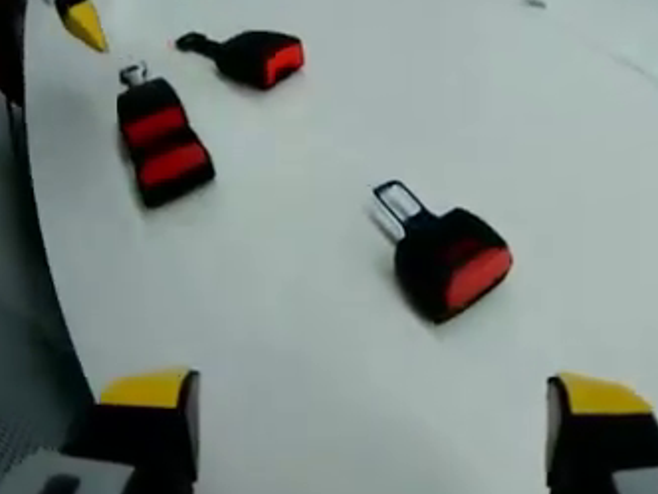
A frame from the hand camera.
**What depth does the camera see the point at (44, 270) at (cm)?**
Its depth is about 26.5 cm.

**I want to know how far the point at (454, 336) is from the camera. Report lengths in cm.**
It's 20.8 cm away.

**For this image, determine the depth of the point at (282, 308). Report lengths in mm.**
I'd say 222 mm.

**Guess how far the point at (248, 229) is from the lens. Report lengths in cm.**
Around 25.2 cm.

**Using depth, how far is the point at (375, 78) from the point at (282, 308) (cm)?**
Somewhere around 22.3 cm.

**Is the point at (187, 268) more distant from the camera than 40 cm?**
no

